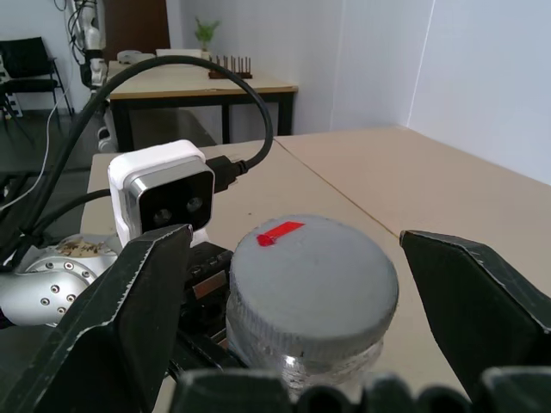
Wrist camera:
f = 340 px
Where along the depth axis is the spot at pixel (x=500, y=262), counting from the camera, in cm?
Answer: About 7.0 cm.
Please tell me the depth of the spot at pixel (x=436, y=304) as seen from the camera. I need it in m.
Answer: 0.083 m or so.
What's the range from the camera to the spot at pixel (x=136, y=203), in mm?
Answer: 147 mm.
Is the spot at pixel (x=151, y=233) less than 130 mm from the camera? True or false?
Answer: True.
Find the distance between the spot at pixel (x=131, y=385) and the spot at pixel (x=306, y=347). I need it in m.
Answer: I'd say 0.039 m.
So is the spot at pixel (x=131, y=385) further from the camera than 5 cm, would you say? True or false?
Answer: True.
